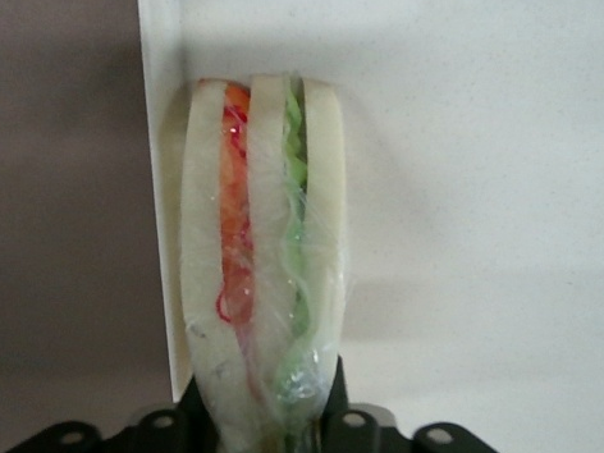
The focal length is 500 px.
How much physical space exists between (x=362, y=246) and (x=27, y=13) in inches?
5.79

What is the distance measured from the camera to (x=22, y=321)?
8.92 inches

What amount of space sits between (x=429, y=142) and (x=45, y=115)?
14.3 centimetres

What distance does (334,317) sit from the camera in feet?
0.418

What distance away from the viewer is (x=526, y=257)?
0.196 m

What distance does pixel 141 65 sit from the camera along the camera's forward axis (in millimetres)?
177

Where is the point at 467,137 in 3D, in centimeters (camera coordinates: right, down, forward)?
(6.0, -3.2, 17.8)

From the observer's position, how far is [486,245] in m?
0.195

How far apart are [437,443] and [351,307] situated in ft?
0.344

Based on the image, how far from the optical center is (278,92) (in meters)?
0.165

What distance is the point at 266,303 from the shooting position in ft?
0.419

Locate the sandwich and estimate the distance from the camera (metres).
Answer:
(261,254), 0.133 metres

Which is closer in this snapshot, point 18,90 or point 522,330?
point 18,90

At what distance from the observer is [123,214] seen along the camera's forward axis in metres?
0.201

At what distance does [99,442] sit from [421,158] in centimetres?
13.6

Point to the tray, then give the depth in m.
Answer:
(512, 163), 0.181 m

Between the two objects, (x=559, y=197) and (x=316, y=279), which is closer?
(x=316, y=279)

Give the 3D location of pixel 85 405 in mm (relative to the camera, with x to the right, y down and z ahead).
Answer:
(-106, 88, 245)

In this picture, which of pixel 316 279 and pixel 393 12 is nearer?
pixel 316 279
